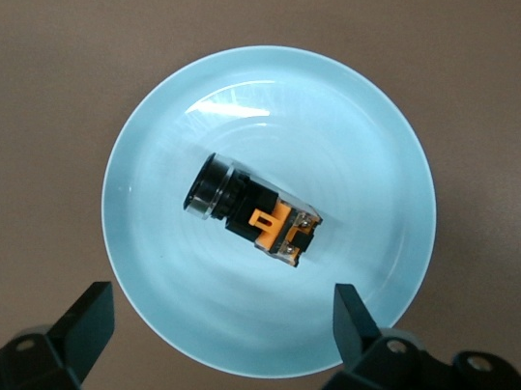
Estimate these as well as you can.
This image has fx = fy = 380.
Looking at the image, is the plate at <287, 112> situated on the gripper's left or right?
Right.

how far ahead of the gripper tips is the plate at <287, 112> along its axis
6.1 cm.

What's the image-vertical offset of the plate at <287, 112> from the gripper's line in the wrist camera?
Up by 8.6 cm.

